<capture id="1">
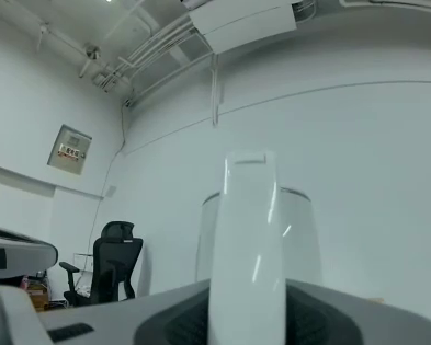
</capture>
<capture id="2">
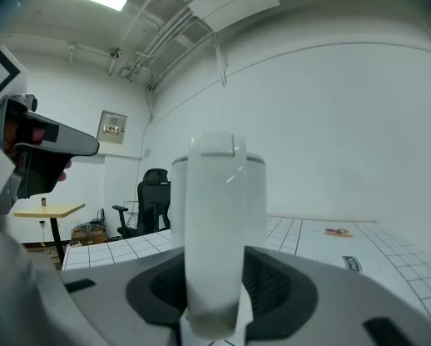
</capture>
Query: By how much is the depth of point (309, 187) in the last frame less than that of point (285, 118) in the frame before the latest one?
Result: 0.42 metres
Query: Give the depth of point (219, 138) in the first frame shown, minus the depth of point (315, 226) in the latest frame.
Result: 0.86 metres
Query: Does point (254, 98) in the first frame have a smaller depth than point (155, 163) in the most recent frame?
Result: Yes
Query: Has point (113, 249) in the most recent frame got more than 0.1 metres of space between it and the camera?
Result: Yes
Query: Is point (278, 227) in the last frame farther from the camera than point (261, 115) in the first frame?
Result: No
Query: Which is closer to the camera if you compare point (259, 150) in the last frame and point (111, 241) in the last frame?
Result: Point (259, 150) in the last frame
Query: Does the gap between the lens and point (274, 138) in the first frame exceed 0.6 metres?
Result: Yes
